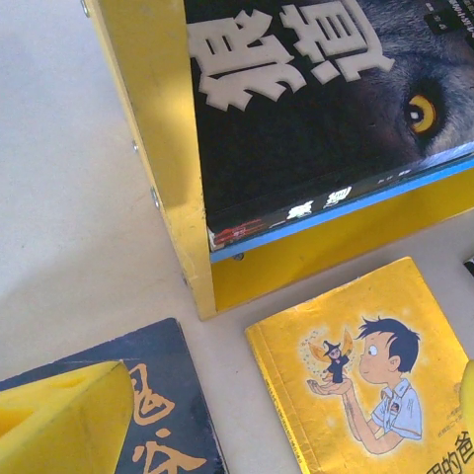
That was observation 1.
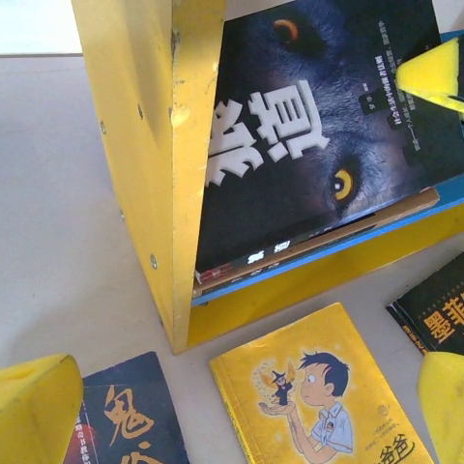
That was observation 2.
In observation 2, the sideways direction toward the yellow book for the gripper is right.
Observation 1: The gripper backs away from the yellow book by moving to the left.
